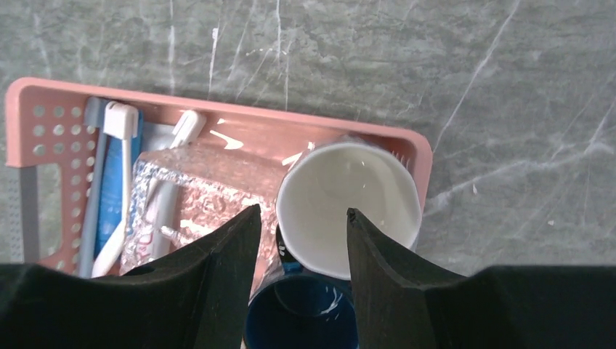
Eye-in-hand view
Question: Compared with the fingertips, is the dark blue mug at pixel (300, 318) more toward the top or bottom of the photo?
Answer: bottom

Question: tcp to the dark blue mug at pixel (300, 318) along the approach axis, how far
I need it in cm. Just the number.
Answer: 0.7

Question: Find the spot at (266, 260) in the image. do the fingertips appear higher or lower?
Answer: higher

